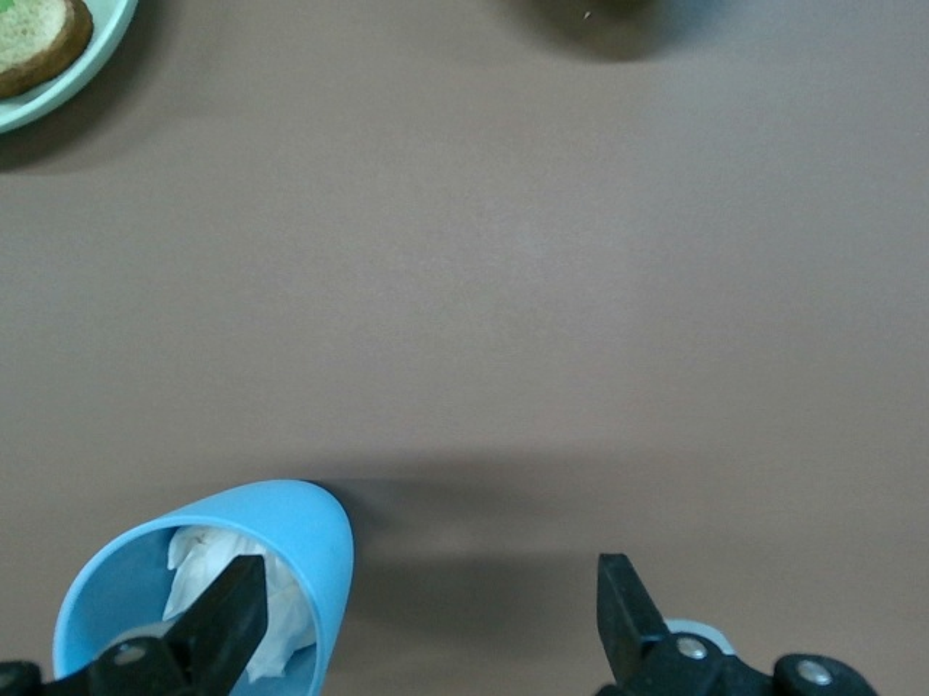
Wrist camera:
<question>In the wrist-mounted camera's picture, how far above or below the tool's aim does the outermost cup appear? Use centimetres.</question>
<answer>2.2 down</answer>
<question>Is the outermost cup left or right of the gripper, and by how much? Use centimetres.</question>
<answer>10.9 left</answer>
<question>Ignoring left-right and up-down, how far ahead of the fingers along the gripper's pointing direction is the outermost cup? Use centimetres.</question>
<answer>2.3</answer>
